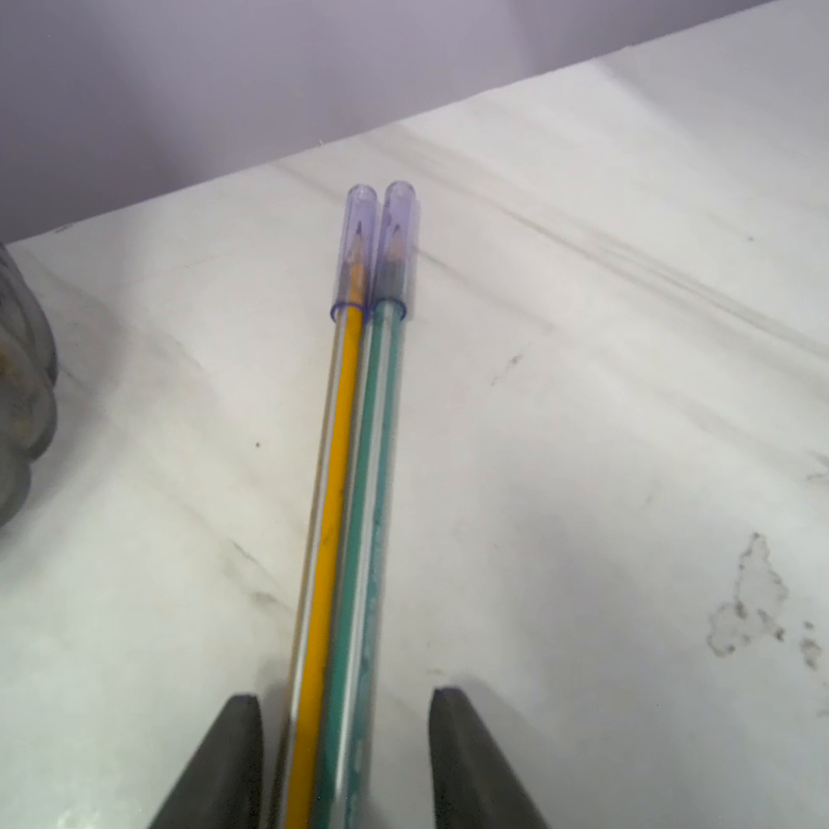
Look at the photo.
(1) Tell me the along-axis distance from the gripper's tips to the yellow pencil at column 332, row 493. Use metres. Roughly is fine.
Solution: 0.04 metres
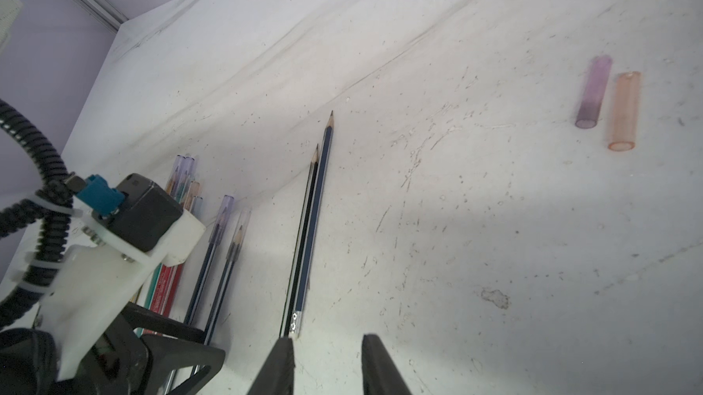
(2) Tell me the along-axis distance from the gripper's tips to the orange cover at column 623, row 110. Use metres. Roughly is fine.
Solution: 0.10 metres
